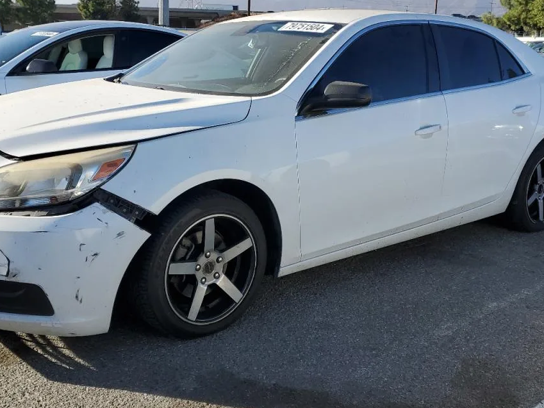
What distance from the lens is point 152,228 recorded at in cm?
308

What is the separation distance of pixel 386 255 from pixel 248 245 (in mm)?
1670

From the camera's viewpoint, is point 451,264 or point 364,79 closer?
point 364,79

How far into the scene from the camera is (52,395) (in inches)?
113

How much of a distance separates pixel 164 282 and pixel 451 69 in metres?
2.48

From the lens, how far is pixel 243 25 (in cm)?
452

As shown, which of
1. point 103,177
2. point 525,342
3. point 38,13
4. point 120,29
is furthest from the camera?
point 38,13

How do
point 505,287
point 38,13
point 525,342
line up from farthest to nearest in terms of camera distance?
1. point 38,13
2. point 505,287
3. point 525,342

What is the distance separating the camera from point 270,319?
3714 mm

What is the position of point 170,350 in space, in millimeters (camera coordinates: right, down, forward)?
(-482, 697, 3292)

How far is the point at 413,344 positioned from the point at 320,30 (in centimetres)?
185

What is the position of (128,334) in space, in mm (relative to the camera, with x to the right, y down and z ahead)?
(-714, 647, 3437)

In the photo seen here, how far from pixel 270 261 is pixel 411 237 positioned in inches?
42.9

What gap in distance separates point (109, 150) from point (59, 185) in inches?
10.7

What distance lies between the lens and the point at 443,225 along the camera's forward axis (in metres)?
4.58

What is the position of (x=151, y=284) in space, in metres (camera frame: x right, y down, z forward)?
(-0.54, 0.36, 3.10)

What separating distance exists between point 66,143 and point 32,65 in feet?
11.9

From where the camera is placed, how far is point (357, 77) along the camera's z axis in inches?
157

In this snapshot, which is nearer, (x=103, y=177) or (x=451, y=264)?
(x=103, y=177)

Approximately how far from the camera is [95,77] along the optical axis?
7.02 meters

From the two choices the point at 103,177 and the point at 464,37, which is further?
the point at 464,37

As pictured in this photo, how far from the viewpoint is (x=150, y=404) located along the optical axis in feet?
9.37

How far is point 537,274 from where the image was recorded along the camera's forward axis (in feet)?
15.1
